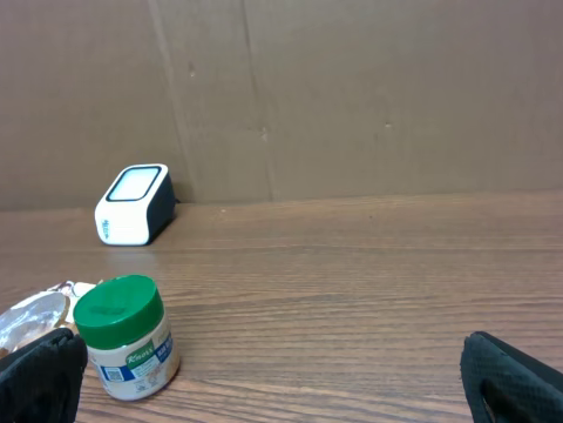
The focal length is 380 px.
the white barcode scanner_width (centimetres):
11.5
closest to lens, the green-lidded jar or the white barcode scanner:
green-lidded jar
